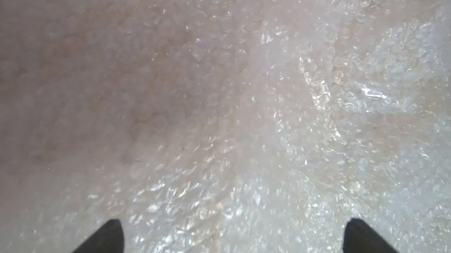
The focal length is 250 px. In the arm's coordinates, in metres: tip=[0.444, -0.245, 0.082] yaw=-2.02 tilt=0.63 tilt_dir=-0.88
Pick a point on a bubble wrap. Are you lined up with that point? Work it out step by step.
Bubble wrap: at (210, 56)
Spot straight below the gripper: (202, 188)
Offset right in the picture ≈ 0.003 m
Offset up in the picture ≈ 0.076 m
Picture right, in the arm's axes = (cos(yaw), sin(yaw)) = (cos(-2.02), sin(-2.02)) = (-0.434, -0.901)
Picture up, in the arm's axes = (-sin(yaw), cos(yaw)) = (0.901, -0.434)
Move = offset right * picture right + offset up * picture up = 0.003 * (-0.434, -0.901) + 0.076 * (0.901, -0.434) = (0.067, -0.036) m
Goal = tip + move = (0.444, -0.245) + (0.067, -0.036) = (0.511, -0.281) m
Length of the move = sqrt(0.067^2 + (-0.036)^2) = 0.076 m
Lined up (within 0.02 m)? 0.076 >= 0.02, so no
